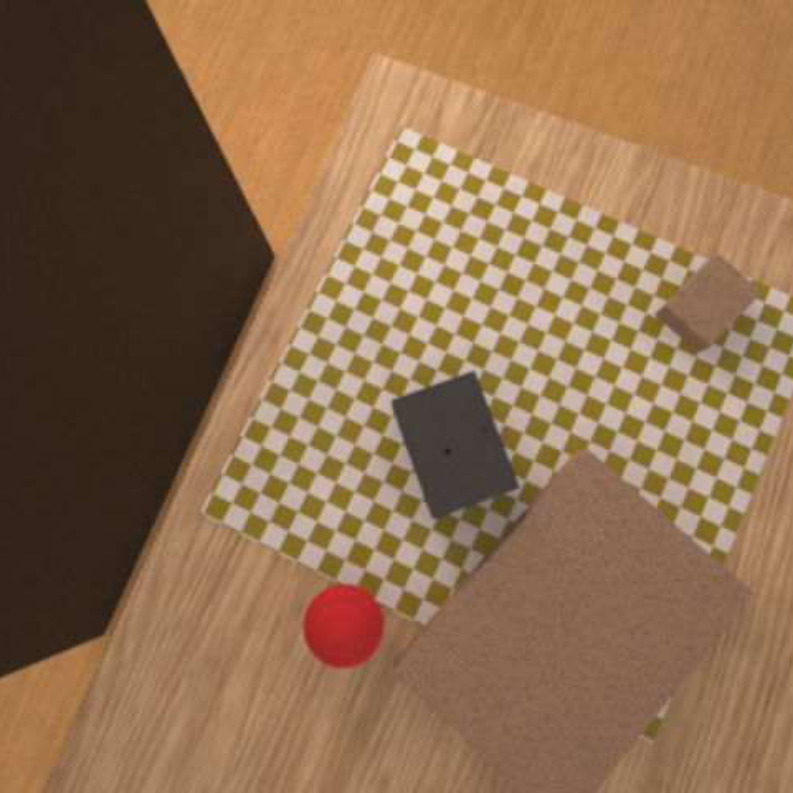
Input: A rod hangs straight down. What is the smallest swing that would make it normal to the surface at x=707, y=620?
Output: 0°
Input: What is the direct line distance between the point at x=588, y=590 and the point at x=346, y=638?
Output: 20.4 cm
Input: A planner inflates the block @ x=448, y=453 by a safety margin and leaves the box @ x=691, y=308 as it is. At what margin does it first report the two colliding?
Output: 18.7 cm
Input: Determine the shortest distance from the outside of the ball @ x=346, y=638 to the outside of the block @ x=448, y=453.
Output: 8.2 cm
